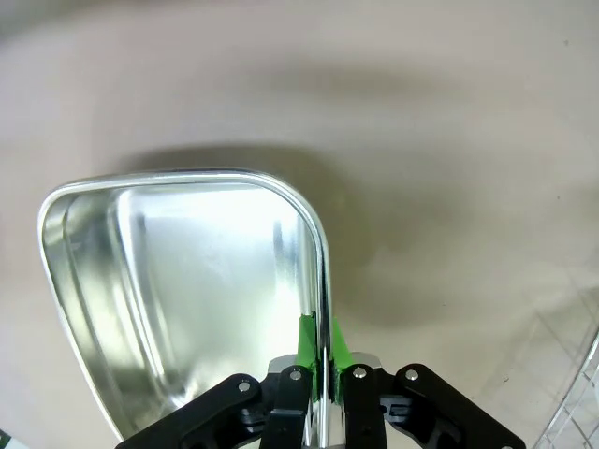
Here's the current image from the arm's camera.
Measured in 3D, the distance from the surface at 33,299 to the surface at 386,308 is 0.258 m.
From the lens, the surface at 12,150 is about 0.168 m away.
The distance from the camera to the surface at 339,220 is 0.161 m.
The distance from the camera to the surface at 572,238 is 0.149 m.
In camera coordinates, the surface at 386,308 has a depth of 0.173 m.
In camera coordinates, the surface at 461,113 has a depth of 0.139 m.
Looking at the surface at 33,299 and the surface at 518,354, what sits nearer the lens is the surface at 518,354.
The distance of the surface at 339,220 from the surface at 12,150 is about 0.223 m.
